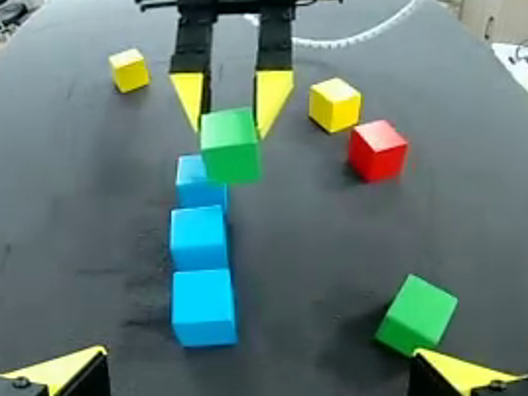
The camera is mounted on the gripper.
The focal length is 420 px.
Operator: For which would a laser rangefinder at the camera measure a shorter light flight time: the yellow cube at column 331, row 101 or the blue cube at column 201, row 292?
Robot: the blue cube
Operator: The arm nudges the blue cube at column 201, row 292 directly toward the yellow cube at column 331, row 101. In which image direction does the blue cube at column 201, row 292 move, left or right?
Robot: right
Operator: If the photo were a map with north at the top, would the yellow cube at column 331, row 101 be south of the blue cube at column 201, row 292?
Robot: no
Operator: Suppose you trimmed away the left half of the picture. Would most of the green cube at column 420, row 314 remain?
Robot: yes
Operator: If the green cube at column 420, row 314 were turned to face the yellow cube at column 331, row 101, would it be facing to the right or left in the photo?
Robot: left
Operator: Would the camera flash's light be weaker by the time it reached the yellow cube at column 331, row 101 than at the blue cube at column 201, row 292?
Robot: yes
